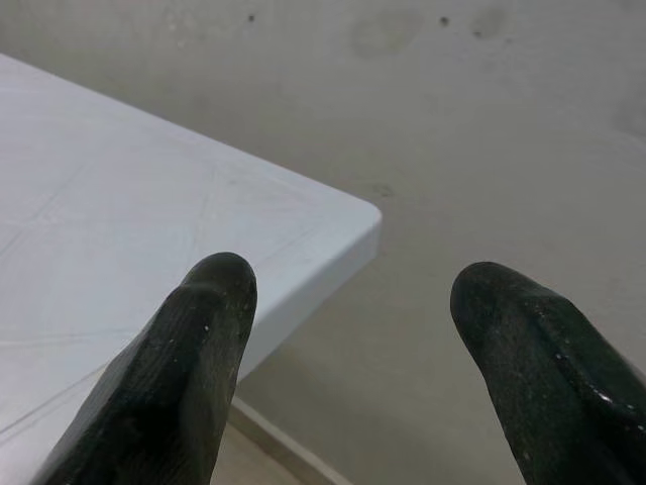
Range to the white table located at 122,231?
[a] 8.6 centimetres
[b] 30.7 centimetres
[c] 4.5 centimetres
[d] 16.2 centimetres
b
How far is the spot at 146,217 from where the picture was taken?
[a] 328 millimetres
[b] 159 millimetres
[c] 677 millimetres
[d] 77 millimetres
a
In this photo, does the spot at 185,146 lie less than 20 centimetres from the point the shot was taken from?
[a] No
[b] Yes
a
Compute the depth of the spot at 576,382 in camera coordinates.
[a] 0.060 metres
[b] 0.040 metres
a
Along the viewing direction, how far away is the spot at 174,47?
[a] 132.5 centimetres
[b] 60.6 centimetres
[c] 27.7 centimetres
b
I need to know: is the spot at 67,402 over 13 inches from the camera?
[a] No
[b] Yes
a
